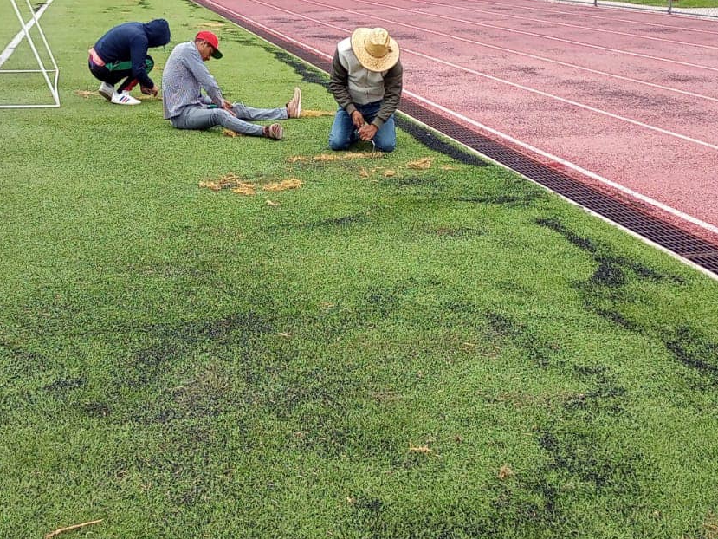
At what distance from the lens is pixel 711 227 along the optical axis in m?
5.95

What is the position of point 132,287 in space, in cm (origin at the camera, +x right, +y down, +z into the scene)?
(-117, 9, 458)

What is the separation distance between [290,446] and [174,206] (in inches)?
125

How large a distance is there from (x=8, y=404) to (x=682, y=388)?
8.77 feet

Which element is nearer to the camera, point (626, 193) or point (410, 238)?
point (410, 238)

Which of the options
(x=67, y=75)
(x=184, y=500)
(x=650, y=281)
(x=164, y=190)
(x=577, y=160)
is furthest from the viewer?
(x=67, y=75)

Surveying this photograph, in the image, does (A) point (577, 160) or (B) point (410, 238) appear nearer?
(B) point (410, 238)

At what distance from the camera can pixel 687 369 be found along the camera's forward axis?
3.90 m

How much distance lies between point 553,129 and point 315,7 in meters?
17.5

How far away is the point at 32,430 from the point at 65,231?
2.40 metres

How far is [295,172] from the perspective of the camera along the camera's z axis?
697 cm

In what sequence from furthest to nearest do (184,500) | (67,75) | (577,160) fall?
(67,75) > (577,160) > (184,500)

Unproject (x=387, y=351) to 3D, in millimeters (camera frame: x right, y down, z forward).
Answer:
(122, 359, 3974)

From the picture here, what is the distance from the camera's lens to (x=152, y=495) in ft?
9.53

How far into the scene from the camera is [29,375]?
3.63 m

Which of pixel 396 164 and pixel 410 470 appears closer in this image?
pixel 410 470

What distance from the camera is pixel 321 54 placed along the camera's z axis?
47.8ft

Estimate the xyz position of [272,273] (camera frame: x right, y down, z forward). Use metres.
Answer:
(-0.47, 0.02, 4.84)

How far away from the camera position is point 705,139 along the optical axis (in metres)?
8.53

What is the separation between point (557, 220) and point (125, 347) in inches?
123

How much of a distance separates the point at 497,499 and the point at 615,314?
1762 millimetres

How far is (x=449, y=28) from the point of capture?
19063 mm

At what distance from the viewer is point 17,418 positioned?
130 inches
